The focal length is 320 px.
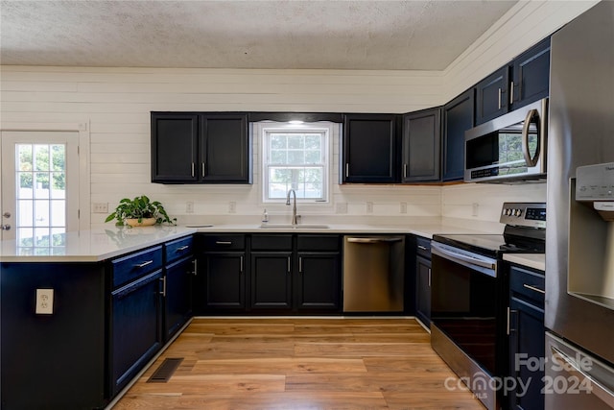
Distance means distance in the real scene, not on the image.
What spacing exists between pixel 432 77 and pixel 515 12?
1.24 m

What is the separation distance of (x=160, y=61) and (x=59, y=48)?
0.94 m

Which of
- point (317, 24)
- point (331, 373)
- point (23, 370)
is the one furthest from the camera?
point (317, 24)

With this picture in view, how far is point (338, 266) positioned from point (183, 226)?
1736 millimetres

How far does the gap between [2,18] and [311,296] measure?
12.0ft

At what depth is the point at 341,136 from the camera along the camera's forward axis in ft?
11.7

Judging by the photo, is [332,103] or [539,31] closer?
[539,31]

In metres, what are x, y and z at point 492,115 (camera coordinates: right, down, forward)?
(1.30, -0.63, 2.23)

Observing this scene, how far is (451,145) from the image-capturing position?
2.83 metres

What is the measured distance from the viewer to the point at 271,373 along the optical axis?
2.20 m

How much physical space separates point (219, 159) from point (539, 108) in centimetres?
277

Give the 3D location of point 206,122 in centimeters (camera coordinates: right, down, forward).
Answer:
(-106, -87, 338)

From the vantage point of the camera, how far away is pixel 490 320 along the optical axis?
1756 mm

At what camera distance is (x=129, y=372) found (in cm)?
194

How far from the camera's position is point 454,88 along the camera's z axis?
11.5 ft

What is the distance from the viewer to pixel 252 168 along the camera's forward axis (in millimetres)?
3652

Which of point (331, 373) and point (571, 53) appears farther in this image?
point (331, 373)

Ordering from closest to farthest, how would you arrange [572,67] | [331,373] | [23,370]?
[572,67]
[23,370]
[331,373]

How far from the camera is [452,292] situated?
7.23ft

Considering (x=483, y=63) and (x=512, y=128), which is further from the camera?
(x=483, y=63)

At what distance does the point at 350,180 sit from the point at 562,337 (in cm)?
240

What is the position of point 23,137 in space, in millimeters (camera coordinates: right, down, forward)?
(-3227, -764, 3629)

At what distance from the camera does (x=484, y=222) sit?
2.91 metres
